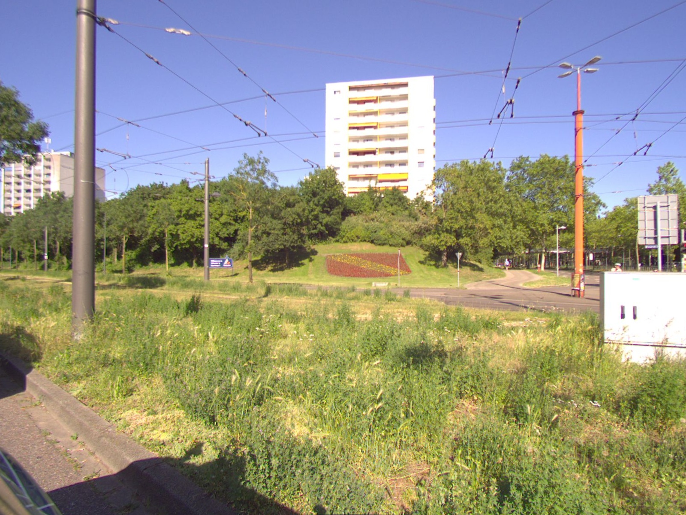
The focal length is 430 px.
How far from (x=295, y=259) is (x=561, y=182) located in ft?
151

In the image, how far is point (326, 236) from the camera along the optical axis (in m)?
54.5

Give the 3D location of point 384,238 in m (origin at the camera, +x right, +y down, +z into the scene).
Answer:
(5.18, -2.30, 52.89)

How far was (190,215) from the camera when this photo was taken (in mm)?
52045

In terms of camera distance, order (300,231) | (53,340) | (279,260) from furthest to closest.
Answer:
1. (300,231)
2. (279,260)
3. (53,340)

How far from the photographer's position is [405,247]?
53475mm

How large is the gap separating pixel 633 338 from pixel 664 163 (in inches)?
2409

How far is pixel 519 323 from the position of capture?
11188 mm

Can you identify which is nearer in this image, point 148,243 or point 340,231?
point 340,231

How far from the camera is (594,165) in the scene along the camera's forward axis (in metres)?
23.2

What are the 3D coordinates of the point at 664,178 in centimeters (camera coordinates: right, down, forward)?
(3998, -952, 5247)

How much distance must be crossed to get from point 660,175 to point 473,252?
89.5 ft

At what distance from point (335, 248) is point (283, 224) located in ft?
34.7

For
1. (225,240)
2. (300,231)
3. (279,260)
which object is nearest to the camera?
(279,260)

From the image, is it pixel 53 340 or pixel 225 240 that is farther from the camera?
pixel 225 240

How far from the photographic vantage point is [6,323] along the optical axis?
26.4 ft

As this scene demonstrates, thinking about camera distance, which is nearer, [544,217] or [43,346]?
[43,346]

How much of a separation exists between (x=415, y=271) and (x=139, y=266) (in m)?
43.7

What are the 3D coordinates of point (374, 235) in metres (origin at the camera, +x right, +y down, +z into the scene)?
(3.86, -2.62, 53.22)

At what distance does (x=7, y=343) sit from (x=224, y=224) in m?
49.0

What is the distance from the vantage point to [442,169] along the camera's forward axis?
46613 millimetres

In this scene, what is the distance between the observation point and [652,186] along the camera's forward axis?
54.8 m

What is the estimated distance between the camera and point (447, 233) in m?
46.0
